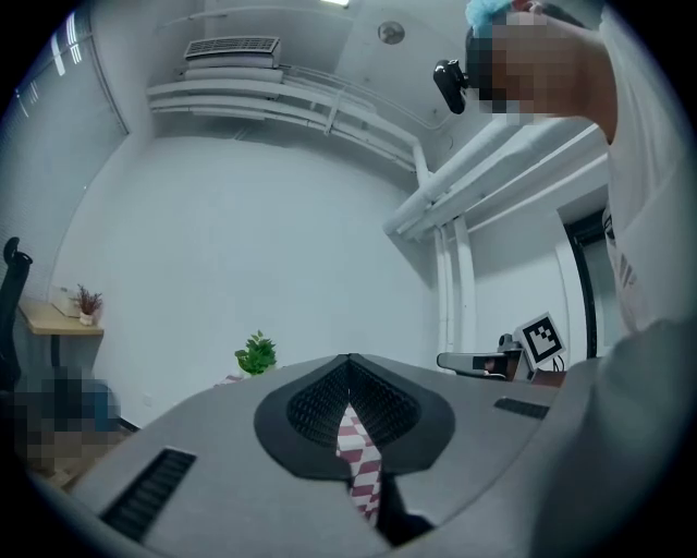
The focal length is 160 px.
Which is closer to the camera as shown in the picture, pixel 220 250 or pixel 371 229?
pixel 220 250

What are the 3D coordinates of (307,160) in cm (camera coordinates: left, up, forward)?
(36.4, 107.6, 131.8)

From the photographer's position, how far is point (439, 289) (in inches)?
43.19

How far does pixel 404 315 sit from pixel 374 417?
1308 millimetres

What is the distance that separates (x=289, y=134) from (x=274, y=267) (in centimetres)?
144.5

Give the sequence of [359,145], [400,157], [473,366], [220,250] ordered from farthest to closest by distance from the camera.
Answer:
[359,145] > [400,157] > [220,250] > [473,366]

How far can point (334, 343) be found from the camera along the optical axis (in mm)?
1041

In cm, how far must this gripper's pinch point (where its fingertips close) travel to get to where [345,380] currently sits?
2.1

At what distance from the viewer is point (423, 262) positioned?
149.9 centimetres

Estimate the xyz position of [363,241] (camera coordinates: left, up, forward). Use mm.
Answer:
(-129, 287, 1303)

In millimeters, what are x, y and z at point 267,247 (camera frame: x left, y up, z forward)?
(531, 194, 1027)

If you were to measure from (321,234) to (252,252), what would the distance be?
502 mm

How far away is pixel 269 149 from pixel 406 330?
2.003 metres

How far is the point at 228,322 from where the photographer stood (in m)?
0.842

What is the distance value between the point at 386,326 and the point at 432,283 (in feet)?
2.176

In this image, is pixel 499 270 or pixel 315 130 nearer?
pixel 499 270

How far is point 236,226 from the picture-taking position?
98.3cm

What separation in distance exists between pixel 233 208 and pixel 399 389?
4.480ft

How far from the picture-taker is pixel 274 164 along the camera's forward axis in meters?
1.193

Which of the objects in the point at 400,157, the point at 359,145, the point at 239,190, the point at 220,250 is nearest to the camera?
the point at 220,250

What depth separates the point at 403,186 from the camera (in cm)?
169.3

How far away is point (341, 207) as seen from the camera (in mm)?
1308

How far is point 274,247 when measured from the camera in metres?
1.045

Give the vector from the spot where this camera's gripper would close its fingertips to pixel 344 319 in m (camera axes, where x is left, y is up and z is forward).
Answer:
(0.024, -0.240, 0.992)

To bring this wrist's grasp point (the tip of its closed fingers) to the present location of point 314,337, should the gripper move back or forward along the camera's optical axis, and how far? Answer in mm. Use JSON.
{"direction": "forward", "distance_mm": 896}

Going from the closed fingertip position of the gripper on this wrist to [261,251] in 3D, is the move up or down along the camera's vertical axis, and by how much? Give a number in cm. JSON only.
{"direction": "up", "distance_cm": 22.4}

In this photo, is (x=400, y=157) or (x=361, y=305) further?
(x=400, y=157)
